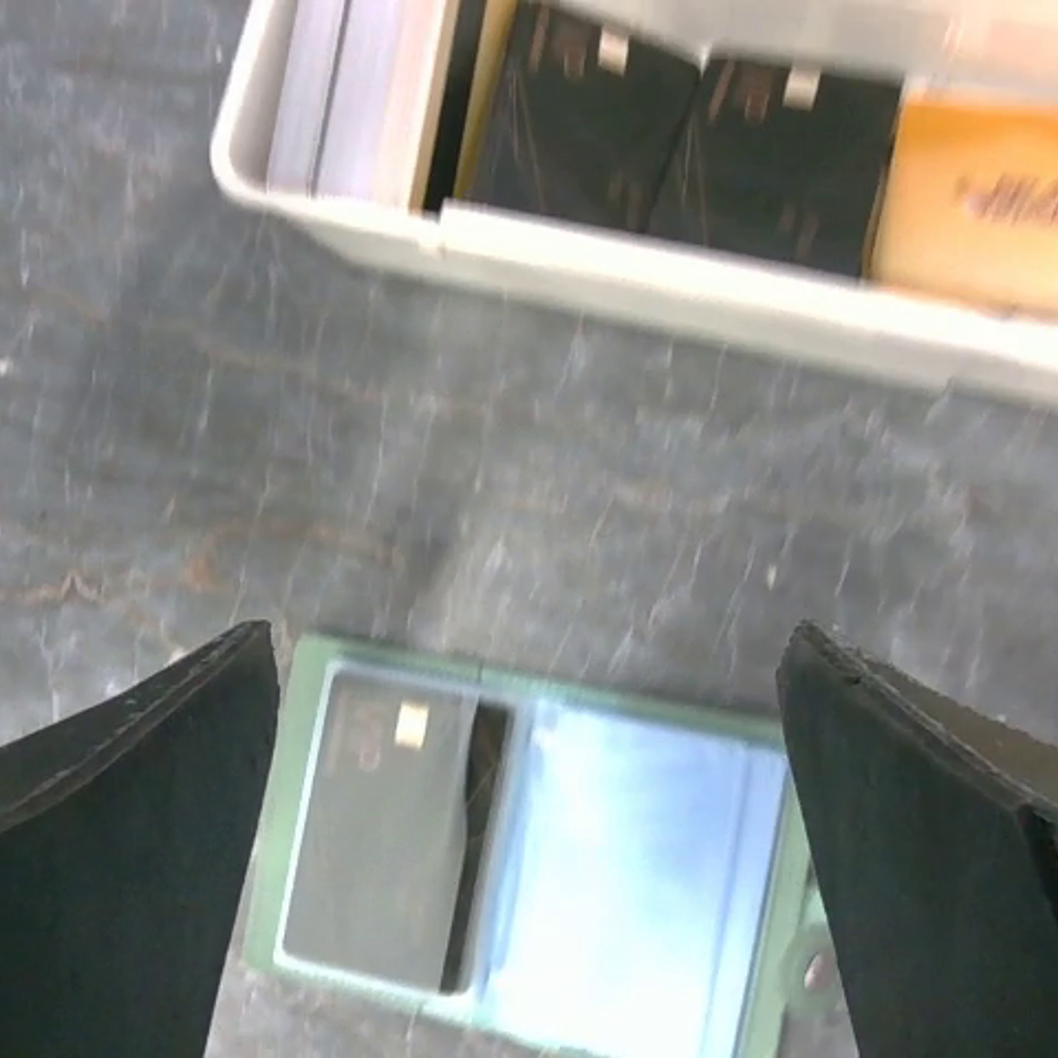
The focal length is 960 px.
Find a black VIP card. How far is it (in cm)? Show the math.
Position in the image: (785, 144)
Edge pixels: (680, 140), (883, 181)
Size in the image = sqrt((883 - 680)^2 + (181 - 140)^2) = 207 px
Real size ≈ 5.6 cm
Distance = focal length * real size / size in the image = 960 * 5.6 / 207 = 26.0 cm
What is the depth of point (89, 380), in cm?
32.3
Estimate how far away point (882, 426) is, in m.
0.271
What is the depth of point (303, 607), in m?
0.301
